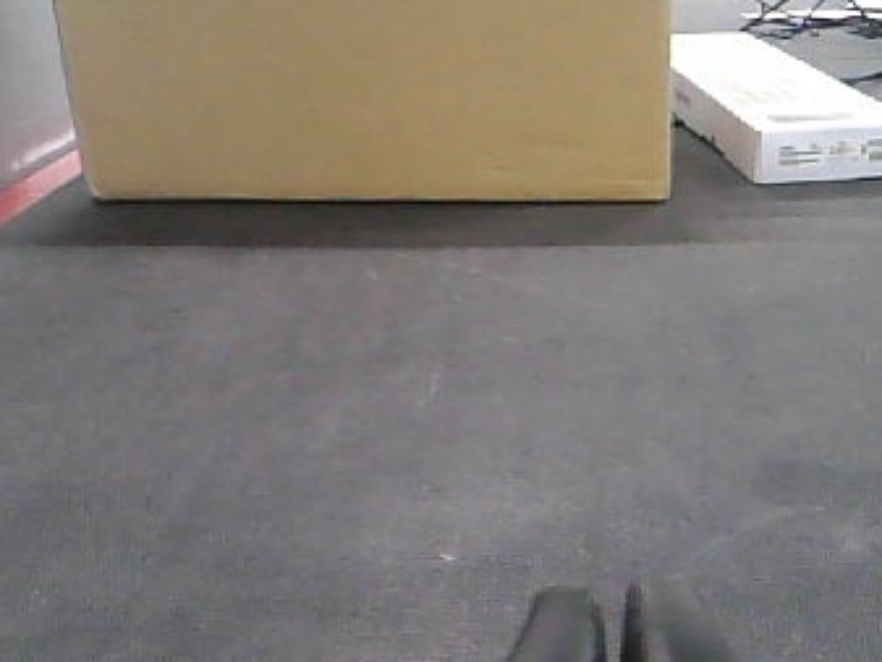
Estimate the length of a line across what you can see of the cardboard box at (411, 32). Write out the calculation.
True span ≈ 44.0 cm
Edge pixels: (60, 30), (667, 34)
Span in the image = √((667 - 60)² + (34 - 30)²) = 607 px
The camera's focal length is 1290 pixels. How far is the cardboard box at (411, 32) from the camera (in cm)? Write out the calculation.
Distance = focal length · true span / span in the image = 1290 · 44.0 / 607 = 93.5 cm
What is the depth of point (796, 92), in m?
1.193
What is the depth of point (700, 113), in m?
1.225
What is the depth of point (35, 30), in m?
1.179
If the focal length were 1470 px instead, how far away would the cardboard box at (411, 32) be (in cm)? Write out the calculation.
Distance = focal length · true span / span in the image = 1470 · 44.0 / 607 = 106.6 cm
